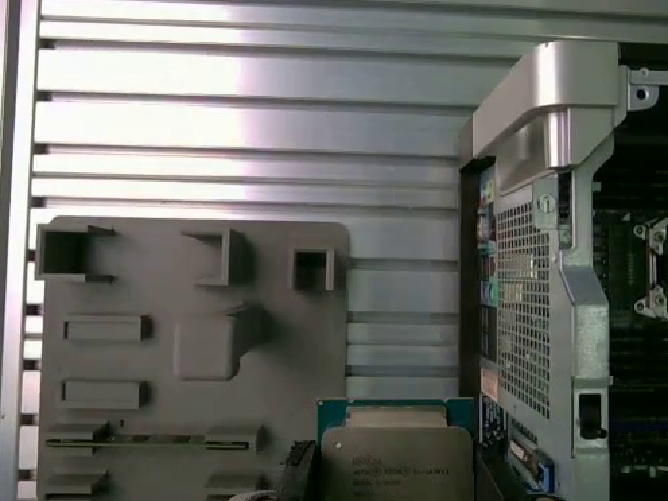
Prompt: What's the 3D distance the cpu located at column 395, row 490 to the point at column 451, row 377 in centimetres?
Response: approximately 25.9 cm

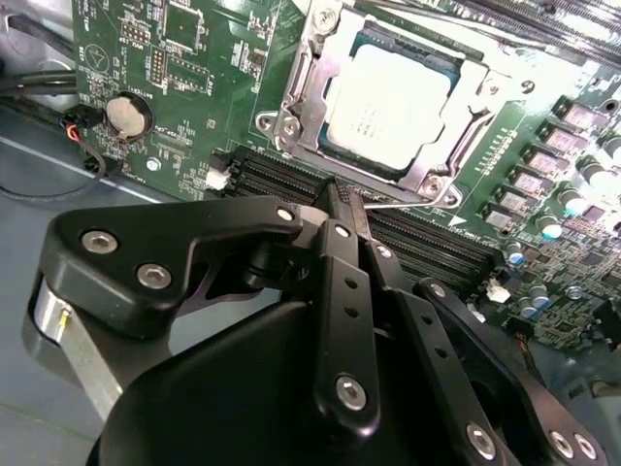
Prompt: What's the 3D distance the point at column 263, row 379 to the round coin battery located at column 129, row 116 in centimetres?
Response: approximately 16.5 cm

